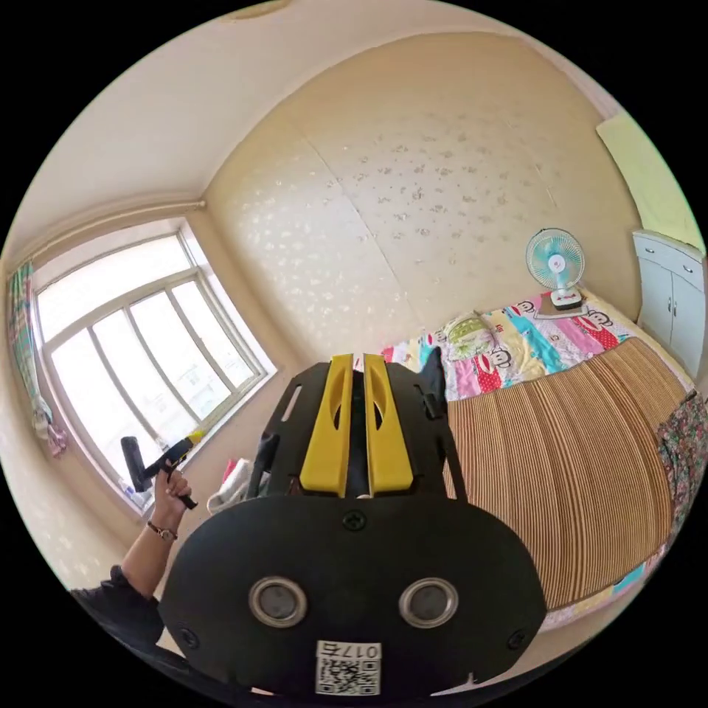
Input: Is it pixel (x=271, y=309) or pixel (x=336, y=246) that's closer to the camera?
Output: pixel (x=336, y=246)
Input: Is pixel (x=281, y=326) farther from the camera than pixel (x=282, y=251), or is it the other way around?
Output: pixel (x=281, y=326)
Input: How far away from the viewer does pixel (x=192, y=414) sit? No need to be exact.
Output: 4 feet
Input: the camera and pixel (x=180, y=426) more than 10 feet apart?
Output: nope
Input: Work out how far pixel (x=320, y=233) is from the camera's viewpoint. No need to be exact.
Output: 5 feet
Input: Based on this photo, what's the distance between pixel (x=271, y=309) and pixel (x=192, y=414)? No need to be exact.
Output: 4 feet
